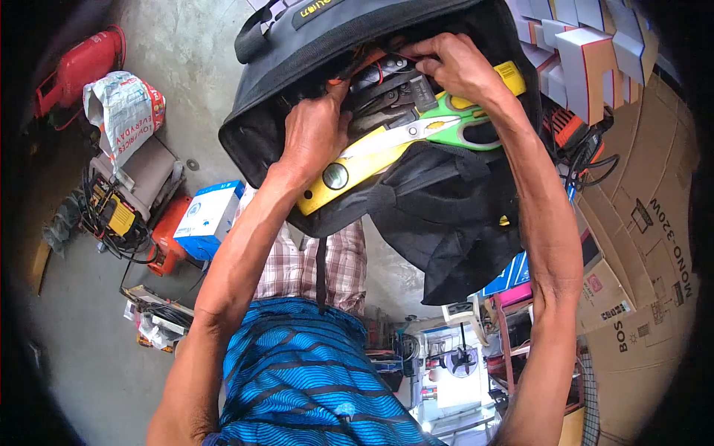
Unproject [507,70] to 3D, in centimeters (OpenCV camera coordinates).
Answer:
(20.0, -20.2, 20.6)

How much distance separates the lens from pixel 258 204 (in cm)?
25.1

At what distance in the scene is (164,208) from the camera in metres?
1.061

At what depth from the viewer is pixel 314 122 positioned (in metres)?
0.239

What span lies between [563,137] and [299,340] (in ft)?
1.954

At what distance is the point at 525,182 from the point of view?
0.195 meters

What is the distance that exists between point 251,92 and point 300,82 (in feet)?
0.298

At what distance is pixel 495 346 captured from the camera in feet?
6.842

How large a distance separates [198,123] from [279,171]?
39.73 inches

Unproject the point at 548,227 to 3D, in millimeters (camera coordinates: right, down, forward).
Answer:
(200, 7, 179)

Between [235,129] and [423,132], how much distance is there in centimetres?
23.6

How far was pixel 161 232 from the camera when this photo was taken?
1046 millimetres

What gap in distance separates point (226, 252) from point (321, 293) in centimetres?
23.2

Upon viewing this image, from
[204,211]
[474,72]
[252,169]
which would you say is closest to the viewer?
[474,72]

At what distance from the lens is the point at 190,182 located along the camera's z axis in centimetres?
113.2

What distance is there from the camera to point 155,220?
1012mm

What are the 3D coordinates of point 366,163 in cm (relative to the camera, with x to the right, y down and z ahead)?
(1.1, -7.5, 29.3)

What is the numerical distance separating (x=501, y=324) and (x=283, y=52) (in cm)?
178.1

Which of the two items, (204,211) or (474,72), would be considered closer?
(474,72)

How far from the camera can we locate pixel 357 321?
1.468 feet

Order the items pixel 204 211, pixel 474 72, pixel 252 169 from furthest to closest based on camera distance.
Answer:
pixel 204 211, pixel 252 169, pixel 474 72
